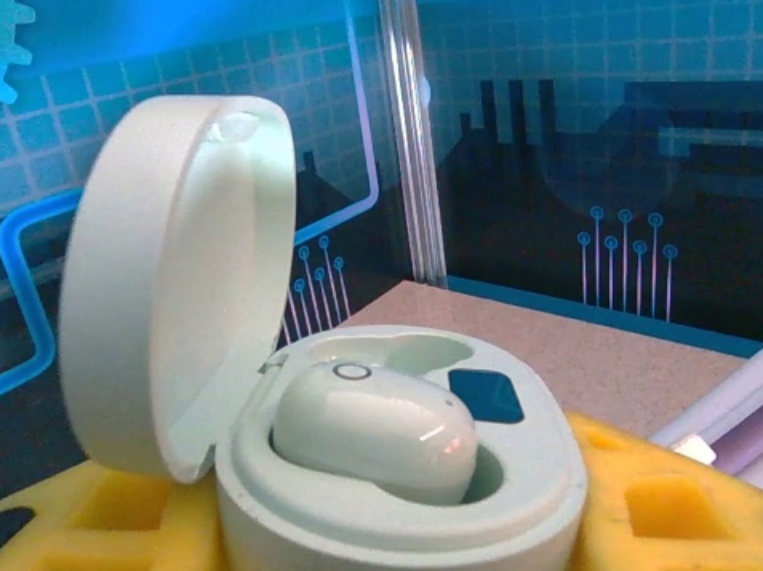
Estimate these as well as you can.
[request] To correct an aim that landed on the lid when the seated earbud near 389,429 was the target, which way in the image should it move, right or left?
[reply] Right
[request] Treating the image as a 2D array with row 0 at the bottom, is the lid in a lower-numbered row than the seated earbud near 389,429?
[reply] No
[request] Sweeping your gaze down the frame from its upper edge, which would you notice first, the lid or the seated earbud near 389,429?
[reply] The lid
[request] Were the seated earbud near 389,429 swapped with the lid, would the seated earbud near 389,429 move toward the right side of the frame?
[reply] No
